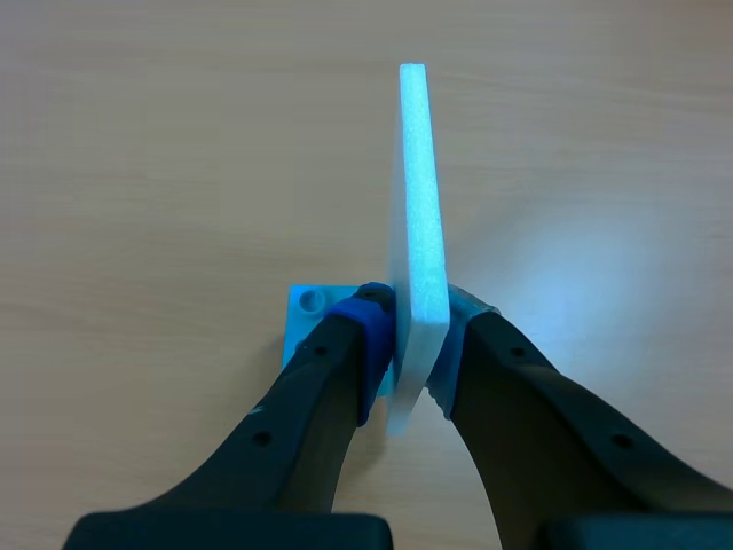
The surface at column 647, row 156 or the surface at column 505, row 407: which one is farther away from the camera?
The surface at column 647, row 156.
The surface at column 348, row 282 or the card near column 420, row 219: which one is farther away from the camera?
The surface at column 348, row 282.
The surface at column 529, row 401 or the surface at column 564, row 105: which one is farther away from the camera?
The surface at column 564, row 105.
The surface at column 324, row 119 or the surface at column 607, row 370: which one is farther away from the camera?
The surface at column 324, row 119.
